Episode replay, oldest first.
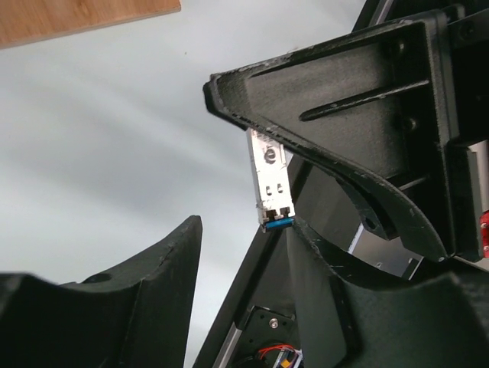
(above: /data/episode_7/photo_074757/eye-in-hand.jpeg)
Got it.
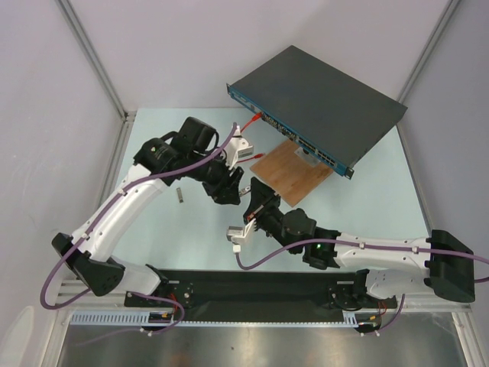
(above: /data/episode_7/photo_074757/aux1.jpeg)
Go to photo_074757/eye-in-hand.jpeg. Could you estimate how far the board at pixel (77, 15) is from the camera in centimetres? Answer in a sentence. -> As far as I can tell, the board at pixel (77, 15) is 33.1 cm from the camera.
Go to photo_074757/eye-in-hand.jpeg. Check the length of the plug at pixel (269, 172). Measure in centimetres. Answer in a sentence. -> At its longest, the plug at pixel (269, 172) measures roughly 4.2 cm.
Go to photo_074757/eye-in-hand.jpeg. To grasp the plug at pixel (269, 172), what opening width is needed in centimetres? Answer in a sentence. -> The breadth of the plug at pixel (269, 172) is about 1.4 cm.
